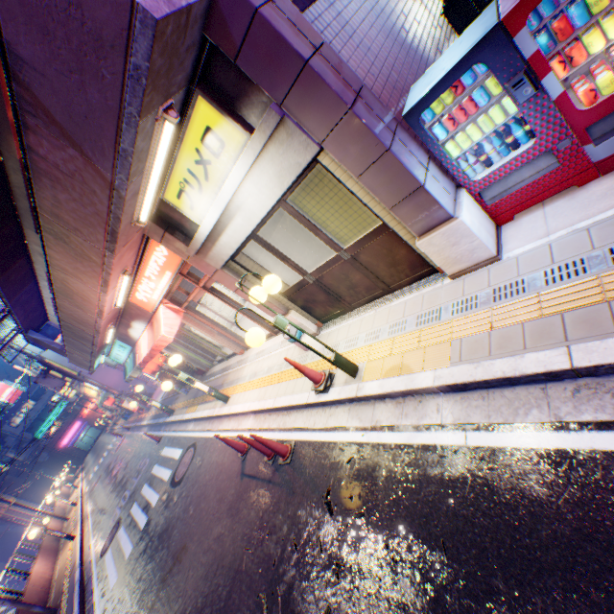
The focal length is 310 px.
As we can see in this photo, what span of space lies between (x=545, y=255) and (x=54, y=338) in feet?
63.9

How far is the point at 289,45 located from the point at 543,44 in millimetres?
2389

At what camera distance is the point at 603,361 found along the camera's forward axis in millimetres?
2508

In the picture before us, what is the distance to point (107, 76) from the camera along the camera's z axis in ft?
8.95

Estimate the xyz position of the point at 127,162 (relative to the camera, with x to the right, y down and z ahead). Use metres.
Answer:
(-2.06, -1.65, 3.51)

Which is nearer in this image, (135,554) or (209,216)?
(209,216)

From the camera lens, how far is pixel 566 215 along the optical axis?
3.57m

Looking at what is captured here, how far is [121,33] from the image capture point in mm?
2410

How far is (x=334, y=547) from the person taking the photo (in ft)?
12.5

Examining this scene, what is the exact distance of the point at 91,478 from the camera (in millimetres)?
30938

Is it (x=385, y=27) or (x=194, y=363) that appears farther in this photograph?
(x=194, y=363)

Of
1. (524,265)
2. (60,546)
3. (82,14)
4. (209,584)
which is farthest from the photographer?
(60,546)

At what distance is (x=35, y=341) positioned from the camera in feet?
47.8

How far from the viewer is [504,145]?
3.66 m

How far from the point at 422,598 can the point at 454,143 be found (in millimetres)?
4830

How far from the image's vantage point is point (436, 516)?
3.07m

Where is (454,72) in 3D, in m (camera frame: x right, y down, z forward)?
(1.50, -2.39, 3.13)

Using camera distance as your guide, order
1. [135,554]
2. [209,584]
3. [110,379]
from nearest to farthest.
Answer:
[209,584], [135,554], [110,379]

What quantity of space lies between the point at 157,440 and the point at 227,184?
15.0m

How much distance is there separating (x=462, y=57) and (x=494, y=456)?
391 centimetres

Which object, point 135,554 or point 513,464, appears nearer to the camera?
point 513,464

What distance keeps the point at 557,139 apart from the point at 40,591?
2405 cm

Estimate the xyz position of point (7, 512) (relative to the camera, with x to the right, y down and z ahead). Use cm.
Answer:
(-3131, 2149, 3206)
